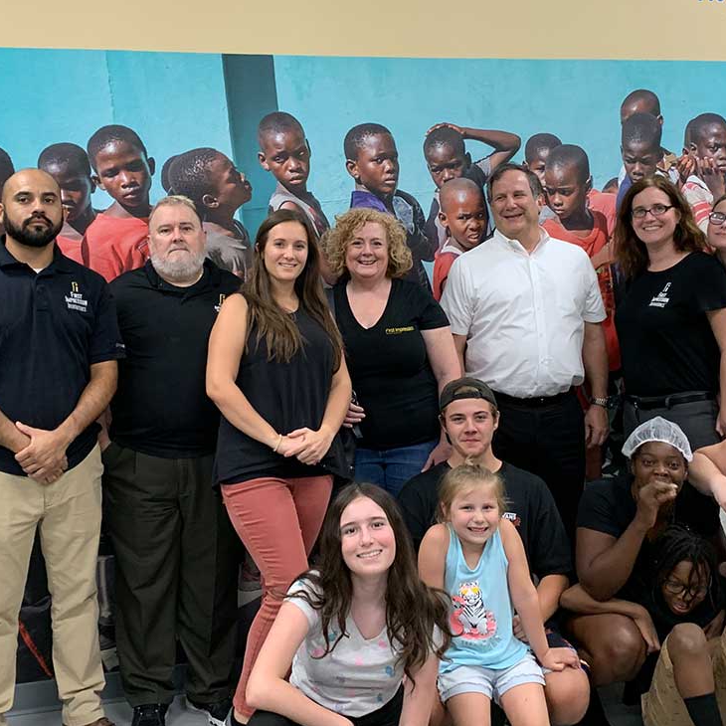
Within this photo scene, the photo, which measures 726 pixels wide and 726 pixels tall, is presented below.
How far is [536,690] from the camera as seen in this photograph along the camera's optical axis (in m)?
2.98

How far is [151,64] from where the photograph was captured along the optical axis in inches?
150

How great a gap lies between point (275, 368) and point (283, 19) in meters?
1.46

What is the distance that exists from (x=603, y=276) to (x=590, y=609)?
54.0 inches

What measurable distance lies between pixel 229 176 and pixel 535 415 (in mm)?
1378

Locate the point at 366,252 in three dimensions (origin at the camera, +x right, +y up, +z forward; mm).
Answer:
(12, 368, 3599)

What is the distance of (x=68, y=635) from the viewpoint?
3466mm

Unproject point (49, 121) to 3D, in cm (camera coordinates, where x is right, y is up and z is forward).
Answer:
(-107, 83, 373)

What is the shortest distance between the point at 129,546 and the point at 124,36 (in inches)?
70.3

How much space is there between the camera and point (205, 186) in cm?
388

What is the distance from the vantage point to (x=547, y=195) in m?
4.20

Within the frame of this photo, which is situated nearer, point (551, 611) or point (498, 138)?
point (551, 611)

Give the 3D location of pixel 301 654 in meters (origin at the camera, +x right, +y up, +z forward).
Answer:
(-0.15, -0.72, 2.76)

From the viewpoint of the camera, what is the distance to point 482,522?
306 cm

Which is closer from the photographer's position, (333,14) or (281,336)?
(281,336)

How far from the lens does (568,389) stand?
3.91 m

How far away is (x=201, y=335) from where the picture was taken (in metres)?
3.56

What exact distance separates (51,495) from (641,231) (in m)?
2.17

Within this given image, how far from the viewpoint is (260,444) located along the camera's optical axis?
3301mm

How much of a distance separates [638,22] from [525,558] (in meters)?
2.38

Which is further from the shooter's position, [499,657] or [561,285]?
[561,285]
